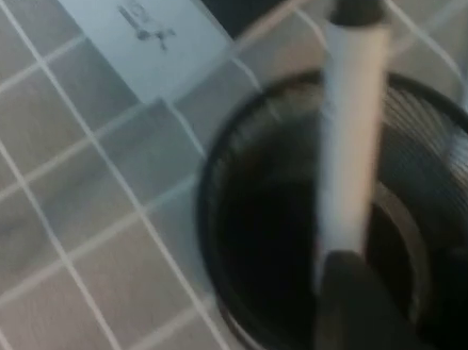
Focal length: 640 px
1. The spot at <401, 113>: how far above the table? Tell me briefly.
Measured up from the table, the spot at <401, 113> is at 8.2 cm.
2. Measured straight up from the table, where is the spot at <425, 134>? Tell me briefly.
The spot at <425, 134> is 7.6 cm above the table.
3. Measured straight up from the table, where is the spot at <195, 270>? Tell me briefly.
The spot at <195, 270> is 0.0 cm above the table.
